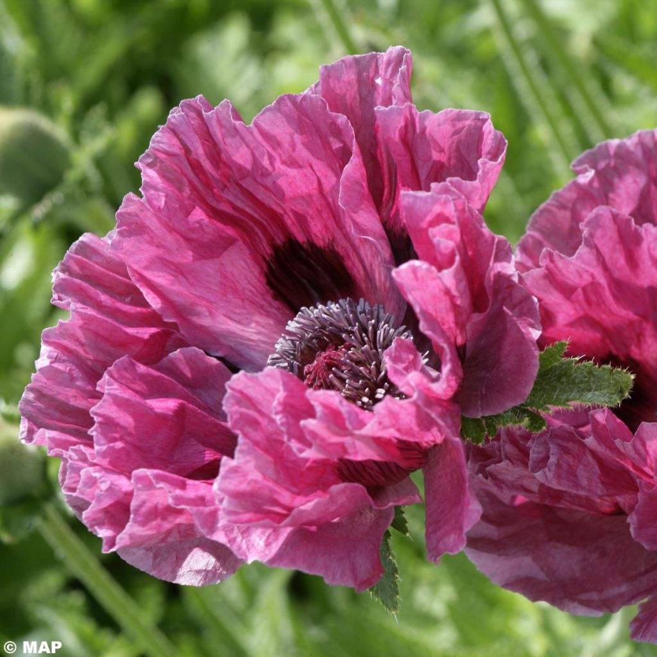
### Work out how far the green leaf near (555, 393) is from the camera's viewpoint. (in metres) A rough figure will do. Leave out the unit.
0.39

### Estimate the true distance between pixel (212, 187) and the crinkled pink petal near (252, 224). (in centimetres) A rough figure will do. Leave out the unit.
2

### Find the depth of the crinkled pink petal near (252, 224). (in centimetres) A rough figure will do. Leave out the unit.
46

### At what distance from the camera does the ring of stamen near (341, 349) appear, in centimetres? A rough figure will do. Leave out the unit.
45

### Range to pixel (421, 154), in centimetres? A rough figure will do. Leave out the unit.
41

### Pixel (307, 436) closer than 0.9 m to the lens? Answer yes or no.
yes

